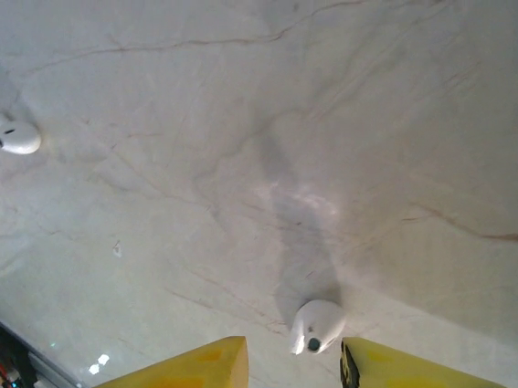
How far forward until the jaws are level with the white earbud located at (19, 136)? Approx. 3.4 in
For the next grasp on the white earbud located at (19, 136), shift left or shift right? Left
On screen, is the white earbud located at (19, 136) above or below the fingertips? Above
